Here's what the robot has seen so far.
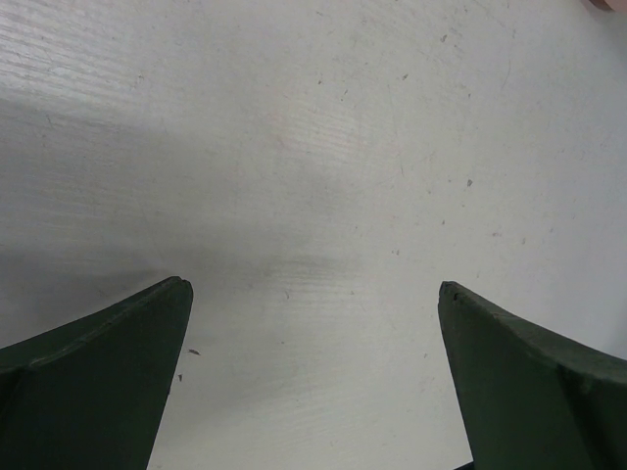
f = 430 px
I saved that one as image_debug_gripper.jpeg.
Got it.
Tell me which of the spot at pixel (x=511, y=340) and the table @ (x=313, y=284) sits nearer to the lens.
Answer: The spot at pixel (x=511, y=340).
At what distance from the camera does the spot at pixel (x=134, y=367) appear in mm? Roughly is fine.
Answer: About 110 millimetres.
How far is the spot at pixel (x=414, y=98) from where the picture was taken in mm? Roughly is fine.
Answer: About 216 millimetres.
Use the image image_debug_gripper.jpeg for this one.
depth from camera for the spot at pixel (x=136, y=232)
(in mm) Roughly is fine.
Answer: About 152 millimetres.
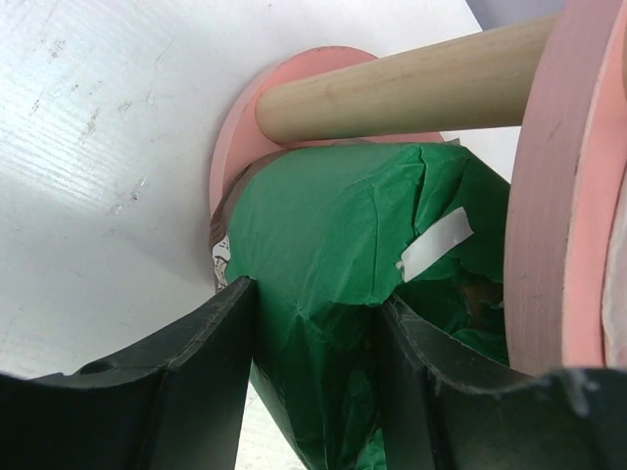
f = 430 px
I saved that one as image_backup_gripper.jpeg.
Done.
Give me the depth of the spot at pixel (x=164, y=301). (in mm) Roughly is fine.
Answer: About 238 millimetres.
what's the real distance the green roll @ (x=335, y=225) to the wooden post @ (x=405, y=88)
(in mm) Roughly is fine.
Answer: About 66 millimetres.
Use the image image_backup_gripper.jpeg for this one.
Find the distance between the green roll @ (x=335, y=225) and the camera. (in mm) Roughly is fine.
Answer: About 113 millimetres.
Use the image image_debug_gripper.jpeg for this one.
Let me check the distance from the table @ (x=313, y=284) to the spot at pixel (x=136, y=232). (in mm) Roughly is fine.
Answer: About 86 millimetres.
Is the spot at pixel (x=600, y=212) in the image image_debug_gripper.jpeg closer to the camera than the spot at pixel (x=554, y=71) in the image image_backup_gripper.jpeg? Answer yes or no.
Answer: No.
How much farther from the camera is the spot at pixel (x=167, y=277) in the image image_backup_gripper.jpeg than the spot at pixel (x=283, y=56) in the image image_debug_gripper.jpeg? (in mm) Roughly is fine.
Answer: 68 millimetres.
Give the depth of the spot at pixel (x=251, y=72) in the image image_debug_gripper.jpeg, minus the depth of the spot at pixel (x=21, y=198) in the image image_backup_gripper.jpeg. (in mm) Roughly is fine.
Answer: -30 millimetres.
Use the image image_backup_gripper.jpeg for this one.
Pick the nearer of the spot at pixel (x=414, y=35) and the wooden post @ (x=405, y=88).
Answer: The wooden post @ (x=405, y=88).
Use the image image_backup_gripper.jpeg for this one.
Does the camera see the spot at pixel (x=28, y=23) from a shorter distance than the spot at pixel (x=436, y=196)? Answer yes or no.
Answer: No.
